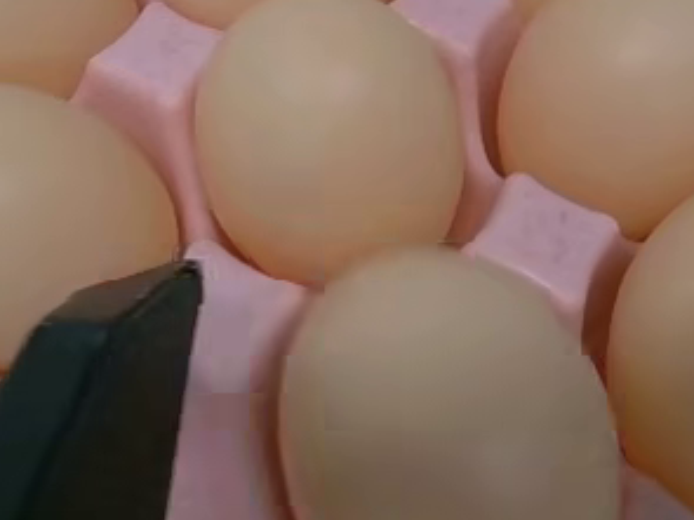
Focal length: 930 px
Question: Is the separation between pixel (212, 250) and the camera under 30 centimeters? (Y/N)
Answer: Y

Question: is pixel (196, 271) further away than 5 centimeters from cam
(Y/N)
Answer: Y

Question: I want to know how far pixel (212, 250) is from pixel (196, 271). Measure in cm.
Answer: 2.2 centimeters

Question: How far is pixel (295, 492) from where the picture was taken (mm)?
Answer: 109 millimeters

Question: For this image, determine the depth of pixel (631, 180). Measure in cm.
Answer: 13.3 centimeters

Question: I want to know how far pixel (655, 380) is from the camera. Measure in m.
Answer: 0.114 meters

